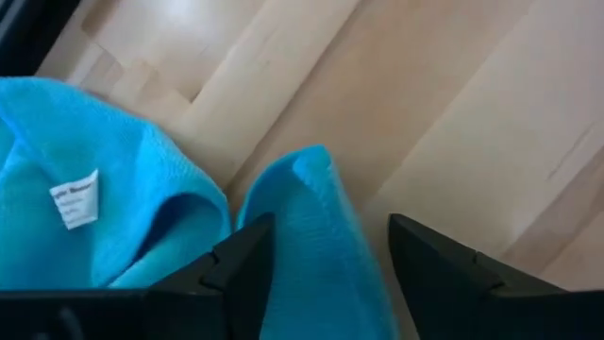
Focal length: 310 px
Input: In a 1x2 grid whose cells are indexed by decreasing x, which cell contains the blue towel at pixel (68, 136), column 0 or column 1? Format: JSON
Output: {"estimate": "column 1"}
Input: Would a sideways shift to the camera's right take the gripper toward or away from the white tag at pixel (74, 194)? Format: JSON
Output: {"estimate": "away from"}
